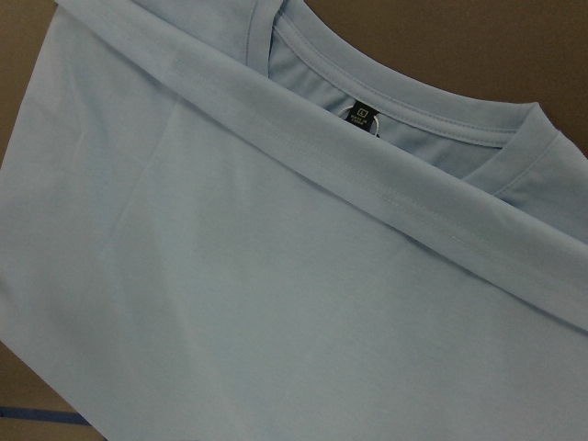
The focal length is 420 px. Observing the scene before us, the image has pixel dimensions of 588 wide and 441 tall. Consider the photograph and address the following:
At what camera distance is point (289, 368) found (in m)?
0.286

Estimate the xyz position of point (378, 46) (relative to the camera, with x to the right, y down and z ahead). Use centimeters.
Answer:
(5.0, -10.4, 25.6)

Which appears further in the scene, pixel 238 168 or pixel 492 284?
pixel 238 168

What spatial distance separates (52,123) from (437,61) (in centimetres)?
29.3

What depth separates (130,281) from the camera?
324 millimetres

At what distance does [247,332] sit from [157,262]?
0.085 metres

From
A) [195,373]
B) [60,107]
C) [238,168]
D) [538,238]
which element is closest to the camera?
[538,238]

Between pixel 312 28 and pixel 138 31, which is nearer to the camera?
pixel 312 28

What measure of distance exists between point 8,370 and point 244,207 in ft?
0.901

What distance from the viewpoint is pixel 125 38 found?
0.314 meters

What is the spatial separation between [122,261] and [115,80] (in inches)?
5.39

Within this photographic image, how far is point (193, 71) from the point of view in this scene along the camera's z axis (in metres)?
0.296

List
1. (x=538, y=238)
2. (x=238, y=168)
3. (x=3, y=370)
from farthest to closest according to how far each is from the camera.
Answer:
(x=3, y=370), (x=238, y=168), (x=538, y=238)

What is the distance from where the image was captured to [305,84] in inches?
10.68

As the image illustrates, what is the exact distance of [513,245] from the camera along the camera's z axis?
0.783 feet

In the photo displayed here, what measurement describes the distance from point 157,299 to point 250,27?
0.204 meters

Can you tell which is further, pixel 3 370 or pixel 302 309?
pixel 3 370

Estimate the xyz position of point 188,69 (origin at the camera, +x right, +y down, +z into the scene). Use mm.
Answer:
(-74, -105, 297)

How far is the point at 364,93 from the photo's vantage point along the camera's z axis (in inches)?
10.24

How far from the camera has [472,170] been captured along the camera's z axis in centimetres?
24.3

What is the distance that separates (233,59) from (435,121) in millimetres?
138

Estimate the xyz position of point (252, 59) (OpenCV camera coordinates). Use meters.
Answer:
(-0.028, -0.106, 0.281)

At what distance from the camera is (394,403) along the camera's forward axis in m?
0.264
